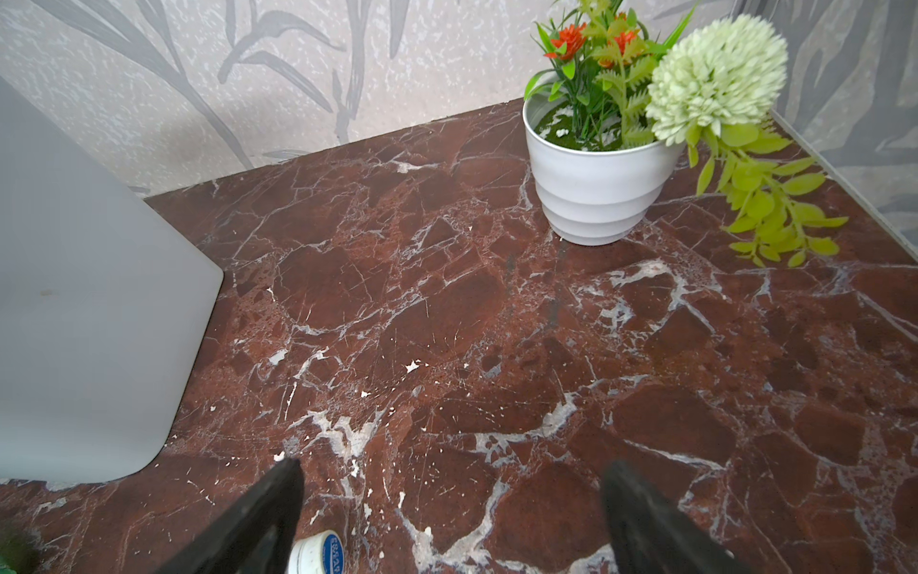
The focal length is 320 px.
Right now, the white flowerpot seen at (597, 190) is 23.0 cm from the gripper tips.
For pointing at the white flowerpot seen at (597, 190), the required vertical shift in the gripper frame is up.
